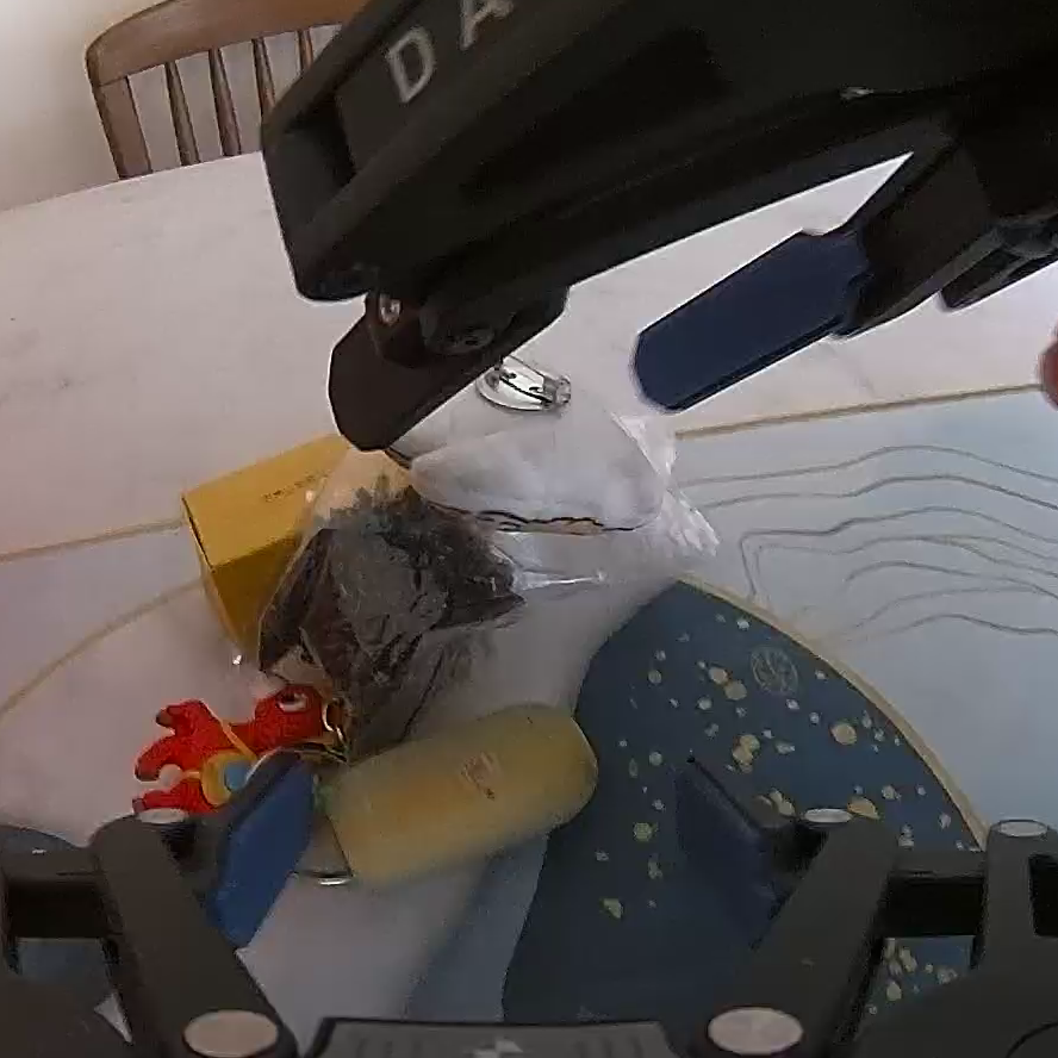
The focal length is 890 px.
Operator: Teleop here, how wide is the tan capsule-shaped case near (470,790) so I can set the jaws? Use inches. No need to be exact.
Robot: My estimate is 1 inch.
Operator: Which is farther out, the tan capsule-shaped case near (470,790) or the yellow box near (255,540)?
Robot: That's the yellow box.
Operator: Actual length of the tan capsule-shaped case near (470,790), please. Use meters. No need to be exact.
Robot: My estimate is 0.05 meters.
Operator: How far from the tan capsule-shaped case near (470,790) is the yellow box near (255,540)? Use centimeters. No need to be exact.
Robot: approx 7 centimeters
